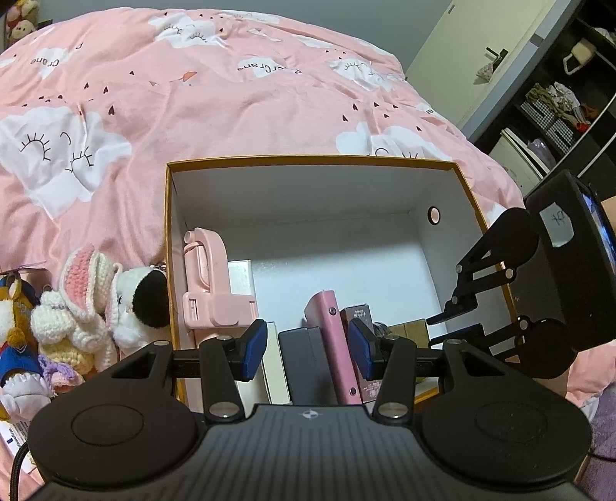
Question: depth from camera for point x=280, y=62
Measure in cm. Roughly is fine.
Answer: 61 centimetres

Question: Estimate how far from the lens point x=206, y=313 is. Measure in cm. Roughly is fine.
Answer: 21 centimetres

Question: dist point x=284, y=390 to point x=221, y=327? Measure in cm. Roughly is fine.
Answer: 7 centimetres

Question: So how far away from us is point x=103, y=144 in this picture? Measure in cm. Roughly is fine.
Answer: 29 centimetres

Question: Estimate the distance from the camera to point x=284, y=390. Measure in cm. Roughly is fine.
Answer: 19 centimetres

